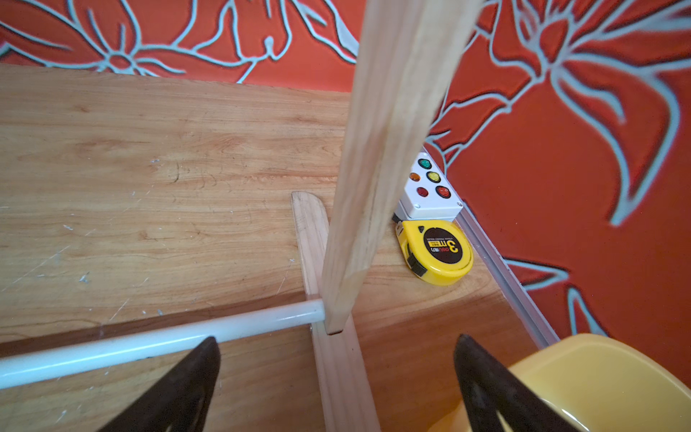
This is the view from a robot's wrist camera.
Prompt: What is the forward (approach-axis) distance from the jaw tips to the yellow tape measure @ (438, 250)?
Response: About 109 millimetres

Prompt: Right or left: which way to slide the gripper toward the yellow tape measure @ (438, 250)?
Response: Right

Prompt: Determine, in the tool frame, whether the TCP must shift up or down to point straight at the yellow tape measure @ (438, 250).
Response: Down

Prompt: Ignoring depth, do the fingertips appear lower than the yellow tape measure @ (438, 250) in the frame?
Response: Yes

